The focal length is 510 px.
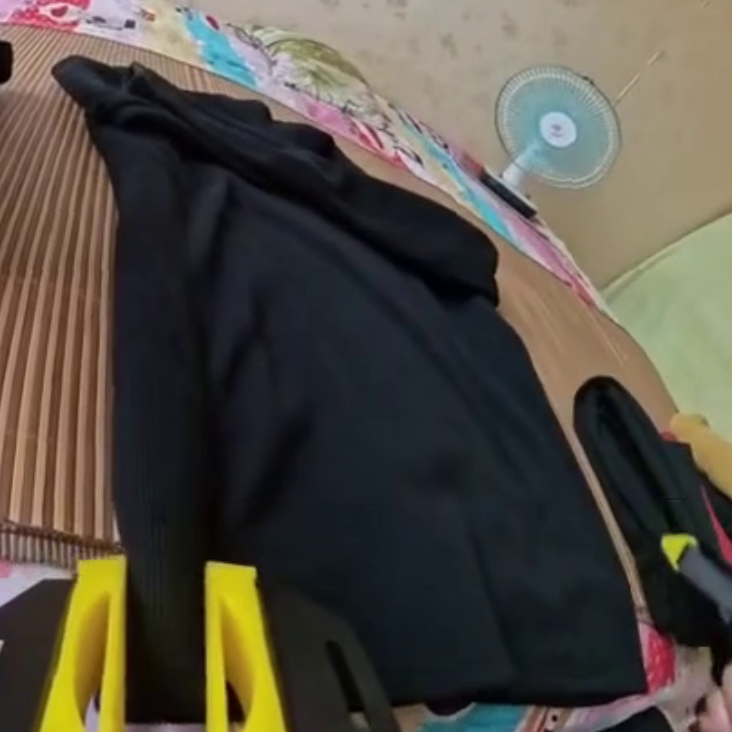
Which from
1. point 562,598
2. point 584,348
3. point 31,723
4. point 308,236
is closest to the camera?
point 31,723

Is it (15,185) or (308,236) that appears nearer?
(15,185)

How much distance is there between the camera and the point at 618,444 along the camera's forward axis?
564 mm

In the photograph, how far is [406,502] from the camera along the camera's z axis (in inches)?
10.88

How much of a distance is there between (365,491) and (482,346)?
24.9 cm

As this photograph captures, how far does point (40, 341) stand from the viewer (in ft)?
0.620

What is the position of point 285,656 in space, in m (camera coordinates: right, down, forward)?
(-0.013, 0.052, 0.082)

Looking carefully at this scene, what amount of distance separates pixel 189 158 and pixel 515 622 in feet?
1.360

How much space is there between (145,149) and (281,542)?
0.324 meters

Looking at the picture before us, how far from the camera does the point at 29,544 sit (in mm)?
127

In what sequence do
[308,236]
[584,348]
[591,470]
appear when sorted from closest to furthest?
[308,236], [591,470], [584,348]

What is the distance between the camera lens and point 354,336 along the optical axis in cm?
35.2

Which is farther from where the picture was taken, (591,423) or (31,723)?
(591,423)

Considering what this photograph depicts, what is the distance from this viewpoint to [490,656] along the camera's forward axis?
0.237 m

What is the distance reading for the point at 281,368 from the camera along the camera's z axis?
296 mm

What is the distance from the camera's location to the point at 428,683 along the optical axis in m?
0.206

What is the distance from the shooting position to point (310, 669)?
3.17 inches

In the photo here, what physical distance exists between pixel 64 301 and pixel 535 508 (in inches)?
12.86

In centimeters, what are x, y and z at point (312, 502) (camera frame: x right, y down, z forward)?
(-2.4, 6.2, 23.3)

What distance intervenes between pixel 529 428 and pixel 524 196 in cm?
140.2

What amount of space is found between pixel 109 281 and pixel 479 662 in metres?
0.272

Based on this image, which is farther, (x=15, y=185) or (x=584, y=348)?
(x=584, y=348)

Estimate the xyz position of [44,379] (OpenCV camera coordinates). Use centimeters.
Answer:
(-12.4, -0.2, 17.8)
